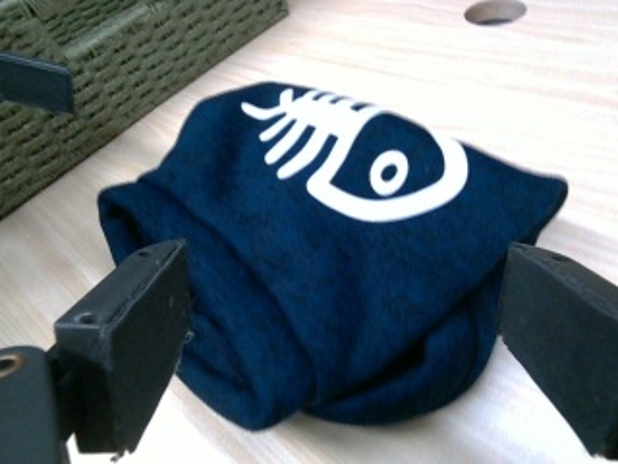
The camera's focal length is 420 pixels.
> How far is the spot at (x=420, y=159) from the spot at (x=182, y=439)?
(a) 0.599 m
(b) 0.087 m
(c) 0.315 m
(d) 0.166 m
d
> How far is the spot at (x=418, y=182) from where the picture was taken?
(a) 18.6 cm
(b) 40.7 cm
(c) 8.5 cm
a
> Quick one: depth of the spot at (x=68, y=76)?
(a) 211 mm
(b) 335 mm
a
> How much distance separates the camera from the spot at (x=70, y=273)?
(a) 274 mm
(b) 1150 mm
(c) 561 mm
a
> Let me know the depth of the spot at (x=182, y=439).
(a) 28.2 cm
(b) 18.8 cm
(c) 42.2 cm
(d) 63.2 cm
b
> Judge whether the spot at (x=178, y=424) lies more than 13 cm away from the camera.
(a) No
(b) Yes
b
